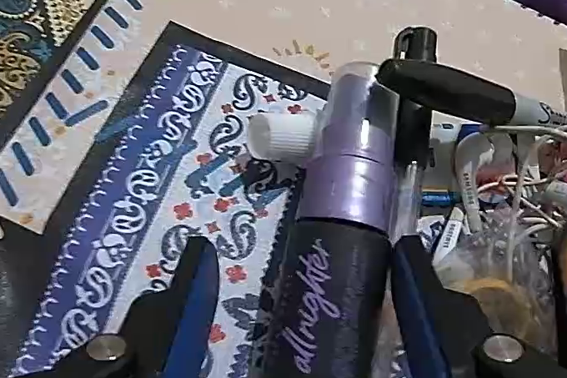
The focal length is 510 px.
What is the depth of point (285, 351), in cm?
10.1
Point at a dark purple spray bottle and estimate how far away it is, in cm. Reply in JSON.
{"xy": [334, 268], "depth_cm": 10.8}
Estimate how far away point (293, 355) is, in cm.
10.1
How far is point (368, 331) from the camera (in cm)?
10.6
